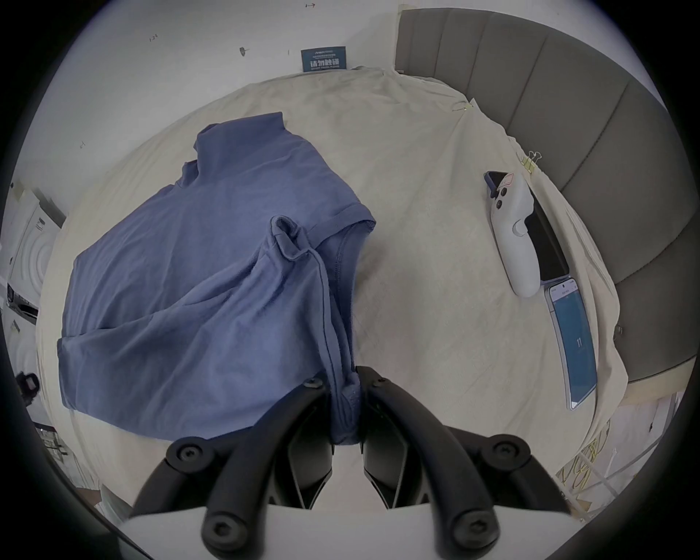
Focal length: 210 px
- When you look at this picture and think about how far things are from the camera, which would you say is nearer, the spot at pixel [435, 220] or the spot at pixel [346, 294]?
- The spot at pixel [346, 294].
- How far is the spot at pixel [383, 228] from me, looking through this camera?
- Around 7.3 inches.
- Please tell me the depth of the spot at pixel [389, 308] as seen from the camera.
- Around 6.3 inches.
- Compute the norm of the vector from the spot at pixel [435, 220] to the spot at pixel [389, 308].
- Around 3.9 inches.
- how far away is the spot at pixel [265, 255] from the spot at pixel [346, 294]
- Around 2.8 inches.
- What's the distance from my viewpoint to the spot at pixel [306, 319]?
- Around 5.5 inches.
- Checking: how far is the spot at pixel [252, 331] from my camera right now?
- Around 5.8 inches.
